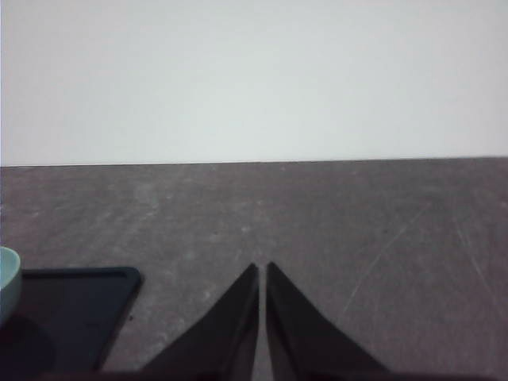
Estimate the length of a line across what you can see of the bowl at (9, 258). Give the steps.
Real span ≈ 6.2 cm
Edge pixels: (10, 249), (10, 314)
Span in pixels = 314 - 249 = 65 px
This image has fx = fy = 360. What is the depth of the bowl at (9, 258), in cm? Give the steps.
Depth = focal length × real span / span in pixels = 360 × 6.2 / 65 = 34.3 cm
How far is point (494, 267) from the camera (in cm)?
39.7
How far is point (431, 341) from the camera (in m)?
0.307
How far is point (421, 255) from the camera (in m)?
0.422
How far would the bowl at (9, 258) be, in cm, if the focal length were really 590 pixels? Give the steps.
Depth = focal length × real span / span in pixels = 590 × 6.2 / 65 = 56.3 cm
